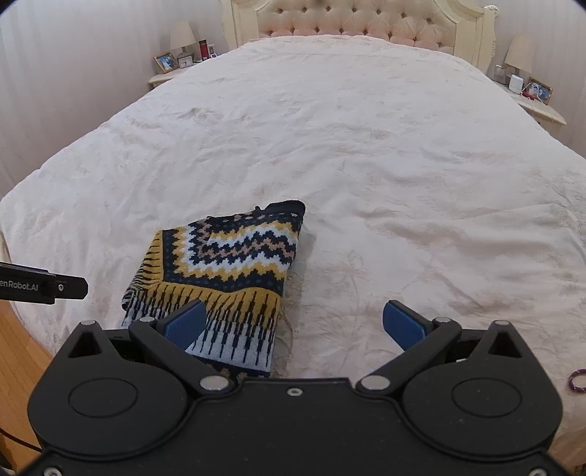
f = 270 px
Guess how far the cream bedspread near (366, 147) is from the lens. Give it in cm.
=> 52.5
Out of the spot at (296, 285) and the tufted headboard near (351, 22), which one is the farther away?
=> tufted headboard near (351, 22)
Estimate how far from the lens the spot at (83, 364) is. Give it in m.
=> 0.051
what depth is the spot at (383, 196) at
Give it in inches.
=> 17.0
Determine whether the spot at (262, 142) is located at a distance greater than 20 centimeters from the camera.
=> yes
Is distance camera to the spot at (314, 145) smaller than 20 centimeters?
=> no
